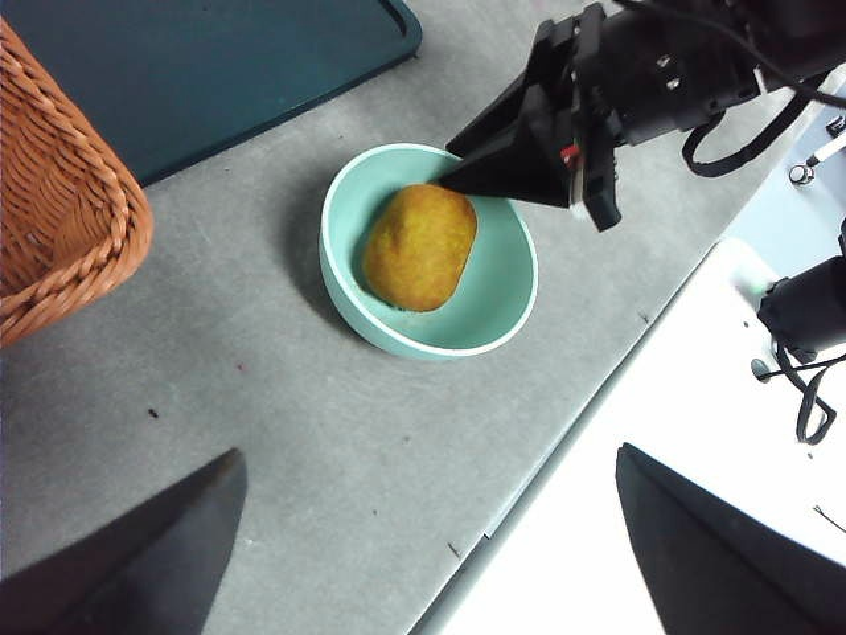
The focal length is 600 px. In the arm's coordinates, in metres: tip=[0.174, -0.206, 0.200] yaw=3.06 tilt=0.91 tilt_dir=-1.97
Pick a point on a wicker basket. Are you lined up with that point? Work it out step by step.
Wicker basket: pixel (54, 197)
Spot straight below the gripper: (286, 563)
Error right in the image ≈ -0.119 m
Error up in the image ≈ 0.133 m
Image right, in the arm's axes = (cos(yaw), sin(yaw)) = (cos(3.06), sin(3.06)) = (-0.997, 0.082)
Image up, in the arm's axes = (-sin(yaw), cos(yaw)) = (-0.082, -0.997)
Move = error right × image right + error up × image up = -0.119 × (-0.997, 0.082) + 0.133 × (-0.082, -0.997) = (0.108, -0.142) m
Target = tip + move = (0.174, -0.206) + (0.108, -0.142) = (0.282, -0.348) m
Distance to move = √(0.108² + (-0.142)²) = 0.178 m
Lined up (within 0.02 m)? 0.178 ≥ 0.02, so no
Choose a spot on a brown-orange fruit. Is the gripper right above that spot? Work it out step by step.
Brown-orange fruit: pixel (419, 245)
Spot straight below the gripper: (286, 563)
Error right in the image ≈ 0.043 m
Error up in the image ≈ 0.151 m
Image right, in the arm's axes = (cos(yaw), sin(yaw)) = (cos(3.06), sin(3.06)) = (-0.997, 0.082)
Image up, in the arm's axes = (-sin(yaw), cos(yaw)) = (-0.082, -0.997)
Move = error right × image right + error up × image up = 0.043 × (-0.997, 0.082) + 0.151 × (-0.082, -0.997) = (-0.055, -0.147) m
Target = tip + move = (0.174, -0.206) + (-0.055, -0.147) = (0.119, -0.353) m
Distance to move = √((-0.055)² + (-0.147)²) = 0.157 m
Lined up (within 0.02 m)? 0.157 ≥ 0.02, so no
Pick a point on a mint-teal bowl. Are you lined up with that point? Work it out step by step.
Mint-teal bowl: pixel (502, 298)
Spot straight below the gripper: (286, 563)
Error right in the image ≈ 0.096 m
Error up in the image ≈ 0.135 m
Image right, in the arm's axes = (cos(yaw), sin(yaw)) = (cos(3.06), sin(3.06)) = (-0.997, 0.082)
Image up, in the arm's axes = (-sin(yaw), cos(yaw)) = (-0.082, -0.997)
Move = error right × image right + error up × image up = 0.096 × (-0.997, 0.082) + 0.135 × (-0.082, -0.997) = (-0.107, -0.127) m
Target = tip + move = (0.174, -0.206) + (-0.107, -0.127) = (0.067, -0.333) m
Distance to move = √((-0.107)² + (-0.127)²) = 0.166 m
Lined up (within 0.02 m)? 0.166 ≥ 0.02, so no
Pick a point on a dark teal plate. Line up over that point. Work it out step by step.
Dark teal plate: pixel (200, 68)
Spot straight below the gripper: (286, 563)
Error right in the image ≈ -0.081 m
Error up in the image ≈ 0.258 m
Image right, in the arm's axes = (cos(yaw), sin(yaw)) = (cos(3.06), sin(3.06)) = (-0.997, 0.082)
Image up, in the arm's axes = (-sin(yaw), cos(yaw)) = (-0.082, -0.997)
Move = error right × image right + error up × image up = -0.081 × (-0.997, 0.082) + 0.258 × (-0.082, -0.997) = (0.060, -0.264) m
Target = tip + move = (0.174, -0.206) + (0.060, -0.264) = (0.234, -0.470) m
Distance to move = √(0.060² + (-0.264)²) = 0.271 m
Lined up before moving (within 0.02 m)? 0.271 ≥ 0.02, so no
